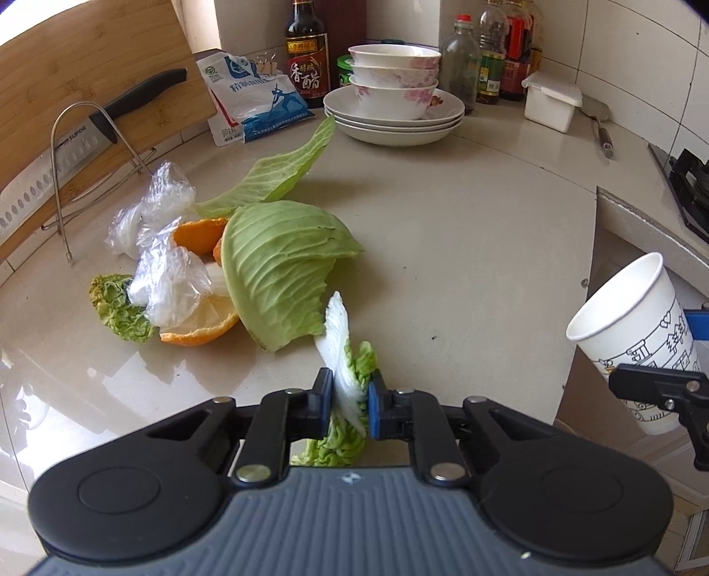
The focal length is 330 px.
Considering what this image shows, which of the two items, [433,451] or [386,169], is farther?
[386,169]

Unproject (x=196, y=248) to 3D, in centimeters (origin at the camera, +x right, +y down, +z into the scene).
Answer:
(-11.3, -3.7, 22.2)

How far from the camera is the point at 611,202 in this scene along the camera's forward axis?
33.0cm

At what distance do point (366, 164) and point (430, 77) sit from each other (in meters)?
0.134

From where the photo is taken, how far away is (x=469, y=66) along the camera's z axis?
0.397 m

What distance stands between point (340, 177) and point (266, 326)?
0.655ft

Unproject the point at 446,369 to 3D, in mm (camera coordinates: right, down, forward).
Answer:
(57, 42, 188)

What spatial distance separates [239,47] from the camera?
0.408 meters

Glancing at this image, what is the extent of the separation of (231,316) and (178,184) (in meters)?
0.130

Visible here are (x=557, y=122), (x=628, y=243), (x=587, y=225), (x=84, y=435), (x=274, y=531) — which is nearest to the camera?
(x=274, y=531)

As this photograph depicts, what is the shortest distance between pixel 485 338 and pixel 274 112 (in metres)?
0.392

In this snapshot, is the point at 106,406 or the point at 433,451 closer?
the point at 433,451

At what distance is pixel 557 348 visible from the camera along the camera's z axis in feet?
0.628

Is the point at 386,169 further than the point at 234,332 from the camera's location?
Yes

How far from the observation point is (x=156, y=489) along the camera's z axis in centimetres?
4.9

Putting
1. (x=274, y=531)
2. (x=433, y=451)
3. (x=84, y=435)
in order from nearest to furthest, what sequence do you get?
(x=274, y=531)
(x=433, y=451)
(x=84, y=435)

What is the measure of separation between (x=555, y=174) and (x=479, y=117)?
185 millimetres

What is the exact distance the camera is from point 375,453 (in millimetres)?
157

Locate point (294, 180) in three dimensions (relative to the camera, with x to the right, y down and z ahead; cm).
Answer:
(-5.0, -10.4, 27.7)

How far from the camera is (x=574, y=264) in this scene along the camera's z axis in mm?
241

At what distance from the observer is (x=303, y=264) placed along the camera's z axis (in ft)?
0.626

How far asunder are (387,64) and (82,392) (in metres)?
0.416

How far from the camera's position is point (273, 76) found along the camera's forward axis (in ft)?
1.330
